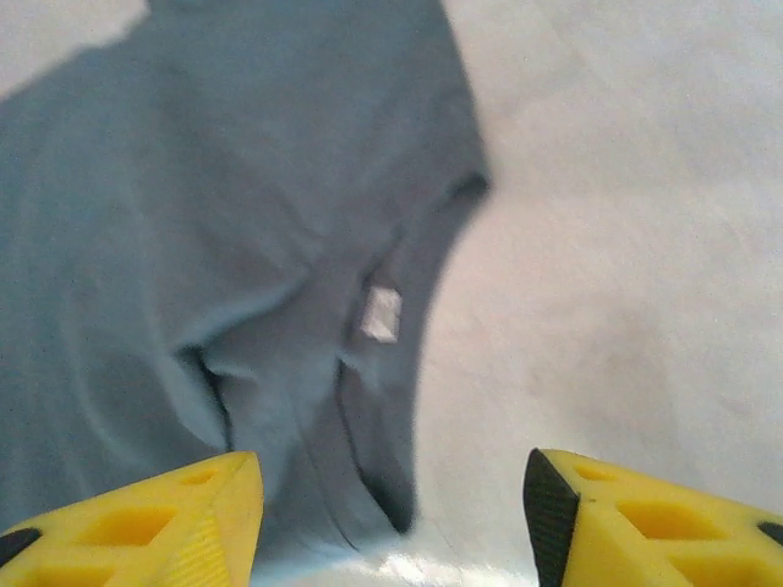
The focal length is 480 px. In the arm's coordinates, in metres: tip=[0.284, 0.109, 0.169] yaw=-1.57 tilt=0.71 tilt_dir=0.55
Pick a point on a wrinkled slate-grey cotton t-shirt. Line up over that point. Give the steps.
Wrinkled slate-grey cotton t-shirt: pixel (240, 186)
Going straight down, the gripper lands at: (524, 402)
Gap right in the image ≈ -0.178 m
Gap up in the image ≈ 0.136 m
Image right, in the arm's axes = (cos(yaw), sin(yaw)) = (cos(-1.57), sin(-1.57)) = (0.001, -1.000)
Image up, in the arm's axes = (-sin(yaw), cos(yaw)) = (1.000, 0.001)
Move = gap right × image right + gap up × image up = -0.178 × (0.001, -1.000) + 0.136 × (1.000, 0.001) = (0.136, 0.178) m
Target = tip + move = (0.284, 0.109) + (0.136, 0.178) = (0.420, 0.287) m
Distance to move = √(0.136² + 0.178²) = 0.224 m
Lined up before moving (within 0.02 m)? 0.224 ≥ 0.02, so no
